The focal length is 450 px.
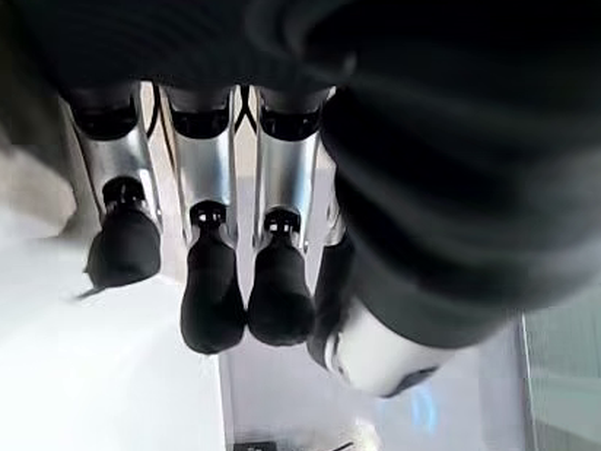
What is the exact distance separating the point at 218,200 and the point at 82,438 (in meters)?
0.09

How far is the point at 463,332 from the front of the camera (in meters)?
0.10

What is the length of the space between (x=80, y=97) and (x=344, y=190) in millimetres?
65

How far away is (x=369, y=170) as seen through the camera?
0.07 m

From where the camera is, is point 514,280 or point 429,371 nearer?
point 514,280

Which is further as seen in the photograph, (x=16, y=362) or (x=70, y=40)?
(x=16, y=362)

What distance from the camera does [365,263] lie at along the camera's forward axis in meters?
0.09

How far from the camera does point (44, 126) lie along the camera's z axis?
0.11 metres

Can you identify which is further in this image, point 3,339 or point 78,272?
point 78,272

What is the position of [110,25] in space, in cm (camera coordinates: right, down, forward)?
(-2.9, -3.0, 7.2)

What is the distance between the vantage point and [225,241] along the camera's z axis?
15.2 cm

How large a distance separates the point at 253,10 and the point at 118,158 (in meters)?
0.07

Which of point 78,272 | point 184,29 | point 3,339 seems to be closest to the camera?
point 184,29

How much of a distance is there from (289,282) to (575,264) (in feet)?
0.24

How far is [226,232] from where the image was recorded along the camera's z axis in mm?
154

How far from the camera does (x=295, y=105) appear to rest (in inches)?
4.60

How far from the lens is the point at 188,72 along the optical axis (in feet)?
0.27

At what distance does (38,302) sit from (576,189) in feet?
0.38

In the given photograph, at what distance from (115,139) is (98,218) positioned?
0.089ft

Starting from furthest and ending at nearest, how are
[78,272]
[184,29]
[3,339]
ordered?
[78,272] > [3,339] > [184,29]

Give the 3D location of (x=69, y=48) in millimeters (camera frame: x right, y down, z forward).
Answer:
(-38, -29, 77)

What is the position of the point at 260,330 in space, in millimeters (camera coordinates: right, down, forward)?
(-11, 30, 124)

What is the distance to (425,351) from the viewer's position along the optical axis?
106 millimetres
